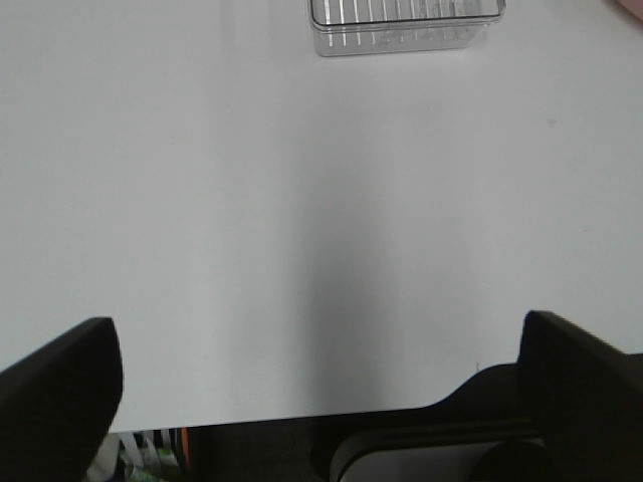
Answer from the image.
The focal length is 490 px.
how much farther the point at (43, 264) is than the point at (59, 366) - 249 millimetres
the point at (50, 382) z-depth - 91 millimetres
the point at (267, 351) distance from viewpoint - 338 millimetres
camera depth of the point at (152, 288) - 343 millimetres
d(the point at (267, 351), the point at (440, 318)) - 122 millimetres
